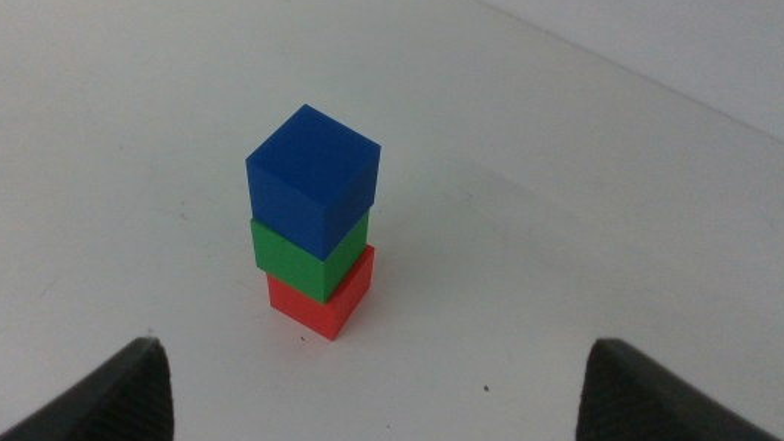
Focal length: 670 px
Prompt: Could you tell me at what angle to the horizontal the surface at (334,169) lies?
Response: 1°

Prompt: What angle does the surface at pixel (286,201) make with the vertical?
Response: 4°

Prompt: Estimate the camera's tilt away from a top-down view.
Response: 33°

